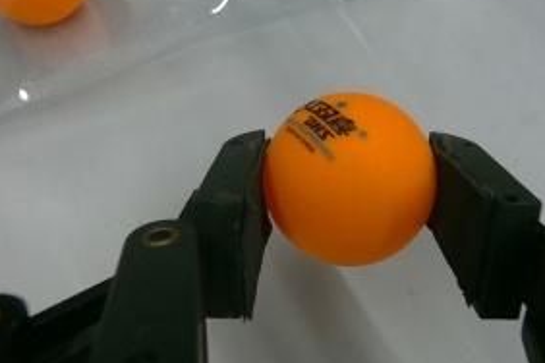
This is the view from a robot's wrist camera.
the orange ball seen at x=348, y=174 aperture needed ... 32 mm.
